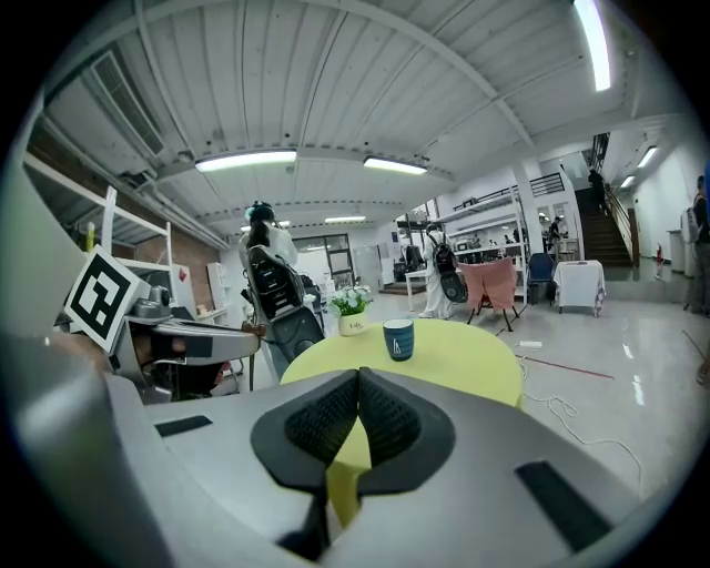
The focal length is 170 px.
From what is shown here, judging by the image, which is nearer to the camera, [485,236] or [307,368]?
[307,368]

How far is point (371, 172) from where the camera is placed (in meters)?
3.038

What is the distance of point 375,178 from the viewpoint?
10.767ft

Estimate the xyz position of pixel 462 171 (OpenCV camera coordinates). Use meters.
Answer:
(2.445, -2.767, 3.151)

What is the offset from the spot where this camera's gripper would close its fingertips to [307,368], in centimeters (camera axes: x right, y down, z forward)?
(-14.0, 18.0, 34.1)

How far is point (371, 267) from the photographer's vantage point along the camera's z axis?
5297 mm

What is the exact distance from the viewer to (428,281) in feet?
8.928

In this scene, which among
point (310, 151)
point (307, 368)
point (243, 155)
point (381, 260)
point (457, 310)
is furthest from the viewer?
point (381, 260)

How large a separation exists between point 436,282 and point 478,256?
139.6cm

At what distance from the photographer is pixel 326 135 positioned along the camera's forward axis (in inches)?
74.68

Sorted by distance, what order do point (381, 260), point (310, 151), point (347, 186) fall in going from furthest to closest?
point (381, 260) → point (347, 186) → point (310, 151)

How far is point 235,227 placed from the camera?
412.6cm

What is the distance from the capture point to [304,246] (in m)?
4.929

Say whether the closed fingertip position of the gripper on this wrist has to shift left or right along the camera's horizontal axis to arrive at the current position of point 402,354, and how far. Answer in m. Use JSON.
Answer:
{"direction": "right", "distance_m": 0.114}

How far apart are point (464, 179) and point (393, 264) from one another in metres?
3.204

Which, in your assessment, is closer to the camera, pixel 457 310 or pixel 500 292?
pixel 500 292

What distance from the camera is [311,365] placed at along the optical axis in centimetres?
46.6

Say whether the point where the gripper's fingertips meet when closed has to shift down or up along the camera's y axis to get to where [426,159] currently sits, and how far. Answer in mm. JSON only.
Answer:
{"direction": "up", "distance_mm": 2136}

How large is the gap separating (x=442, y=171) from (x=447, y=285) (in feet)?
9.323

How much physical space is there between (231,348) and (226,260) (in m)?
5.968

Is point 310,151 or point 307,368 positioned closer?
point 307,368

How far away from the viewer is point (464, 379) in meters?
0.284

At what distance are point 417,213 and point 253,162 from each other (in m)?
5.143

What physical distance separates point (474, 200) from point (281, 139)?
364.8cm

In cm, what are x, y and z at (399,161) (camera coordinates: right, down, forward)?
(66.6, -205.4, 231.4)

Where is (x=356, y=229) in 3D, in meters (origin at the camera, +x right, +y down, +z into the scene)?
(-0.067, -1.884, 5.206)

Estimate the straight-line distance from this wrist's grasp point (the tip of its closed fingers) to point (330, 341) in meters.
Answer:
0.558
